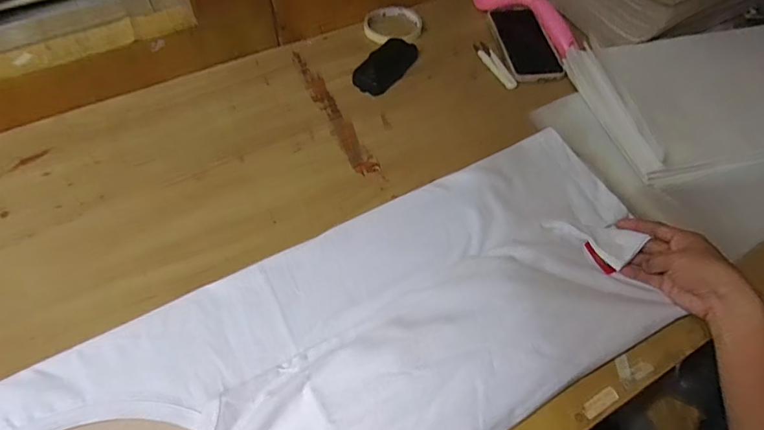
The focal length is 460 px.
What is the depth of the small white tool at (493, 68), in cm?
66.1
